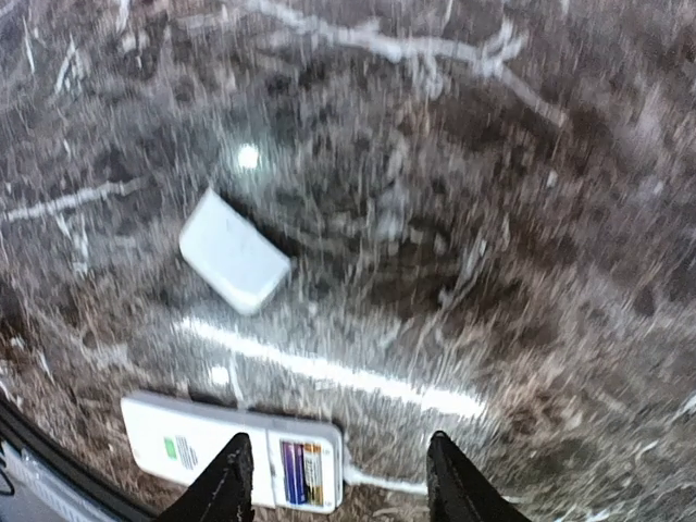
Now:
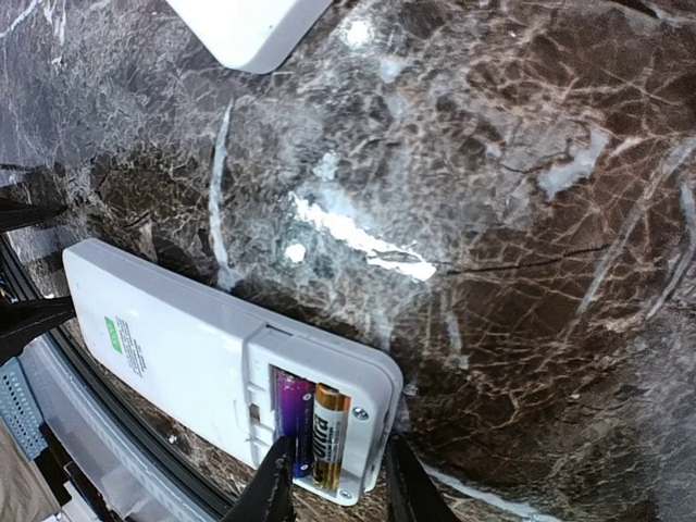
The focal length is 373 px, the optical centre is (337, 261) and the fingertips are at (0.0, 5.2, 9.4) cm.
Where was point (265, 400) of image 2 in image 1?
[278, 461]
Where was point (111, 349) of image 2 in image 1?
[165, 458]
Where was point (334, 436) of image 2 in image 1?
[316, 469]
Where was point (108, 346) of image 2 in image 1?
[162, 457]
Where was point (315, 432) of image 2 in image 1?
[306, 470]
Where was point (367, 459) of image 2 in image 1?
[334, 480]
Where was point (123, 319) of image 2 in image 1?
[181, 436]
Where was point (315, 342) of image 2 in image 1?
[298, 424]
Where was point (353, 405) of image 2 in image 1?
[322, 446]
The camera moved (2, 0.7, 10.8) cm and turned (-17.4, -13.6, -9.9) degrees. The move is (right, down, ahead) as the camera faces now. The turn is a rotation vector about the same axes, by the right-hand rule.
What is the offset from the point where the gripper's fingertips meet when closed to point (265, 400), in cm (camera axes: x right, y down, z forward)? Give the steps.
Same point in image 1: (278, 461)
Lens distortion: too large to triangulate
Depth ~ 8.9 cm
Right of the camera ~ -1.8 cm
Down from the camera ~ 3.5 cm
Offset = (right, down, depth) - fingertips = (-1.8, 3.5, 8.9) - (0.0, 5.2, 9.4) = (-1.8, -1.7, -0.5) cm
Would the fingertips close on that exact spot? maybe
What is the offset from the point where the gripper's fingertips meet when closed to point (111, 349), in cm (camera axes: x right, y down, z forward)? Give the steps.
Same point in image 1: (165, 458)
Lens distortion: too large to triangulate
Depth ~ 12.4 cm
Right of the camera ~ -8.8 cm
Down from the camera ~ 3.4 cm
Offset = (right, down, depth) - fingertips = (-8.8, 3.4, 12.4) - (0.0, 5.2, 9.4) = (-8.8, -1.8, 3.0) cm
Would the fingertips close on that exact spot? no
